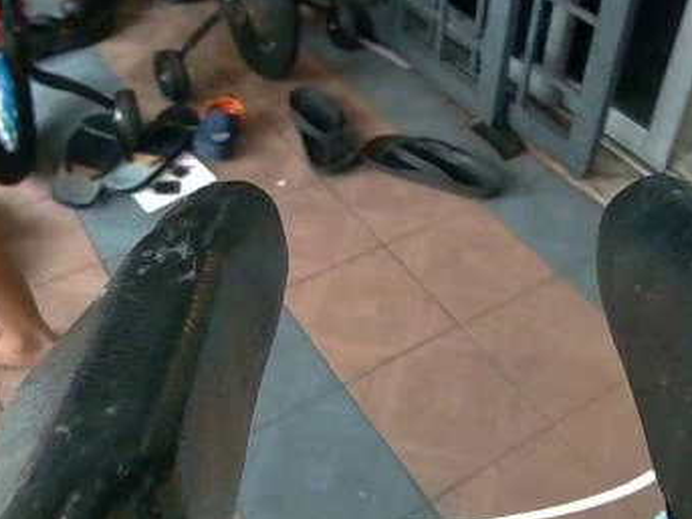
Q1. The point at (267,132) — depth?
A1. 54.3 inches

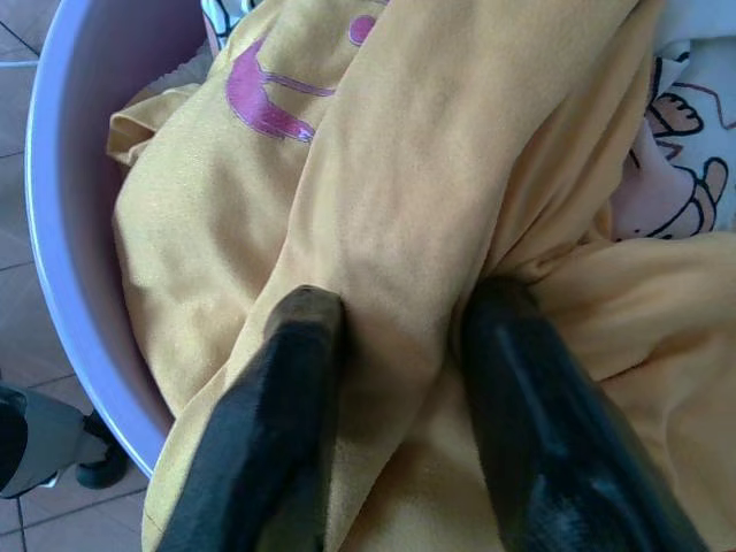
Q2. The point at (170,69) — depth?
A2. 7.3 inches

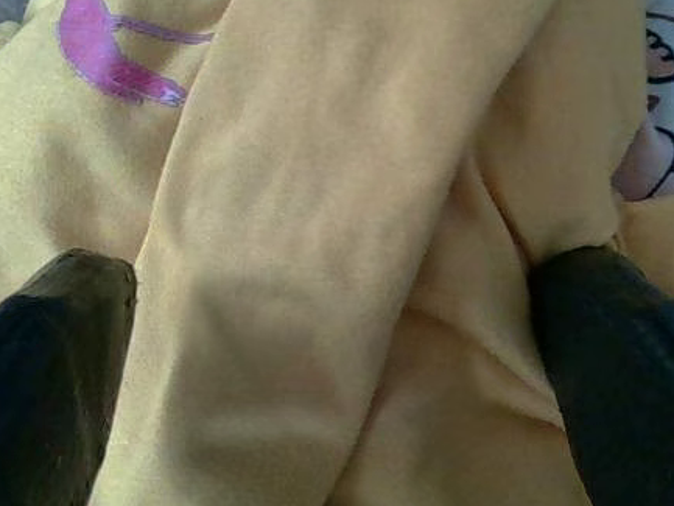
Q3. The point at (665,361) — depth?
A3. 2.8 inches

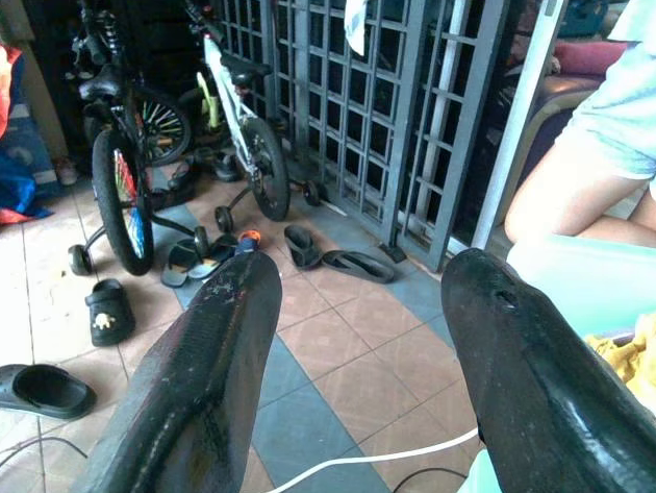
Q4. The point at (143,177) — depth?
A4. 51.8 inches

